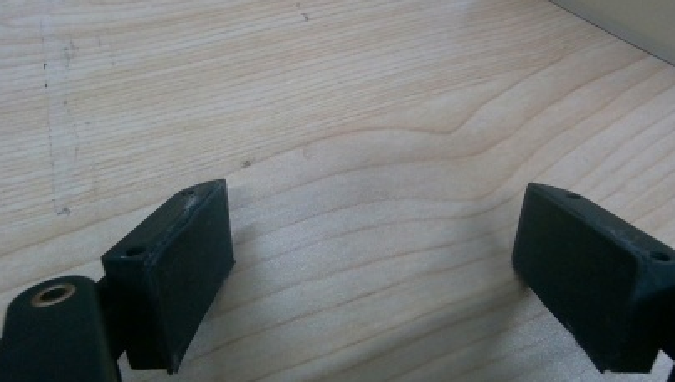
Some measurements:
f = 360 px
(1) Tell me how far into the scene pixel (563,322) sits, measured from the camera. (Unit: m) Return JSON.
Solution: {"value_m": 0.076}
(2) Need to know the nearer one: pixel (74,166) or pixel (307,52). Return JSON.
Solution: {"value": "pixel (74,166)"}
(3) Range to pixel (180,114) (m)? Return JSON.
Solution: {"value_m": 0.125}
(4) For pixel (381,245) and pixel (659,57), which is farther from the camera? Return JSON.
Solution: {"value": "pixel (659,57)"}
